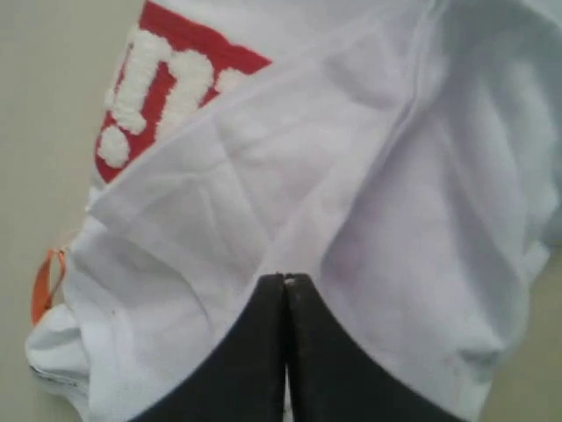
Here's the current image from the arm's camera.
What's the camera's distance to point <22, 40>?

Maybe 28.8 centimeters.

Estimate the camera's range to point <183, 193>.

About 19.2 centimeters.

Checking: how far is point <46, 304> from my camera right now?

Looks like 29.7 centimeters.

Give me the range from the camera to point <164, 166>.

18.6 centimeters, roughly.

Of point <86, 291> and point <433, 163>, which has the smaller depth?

The closer one is point <433, 163>.

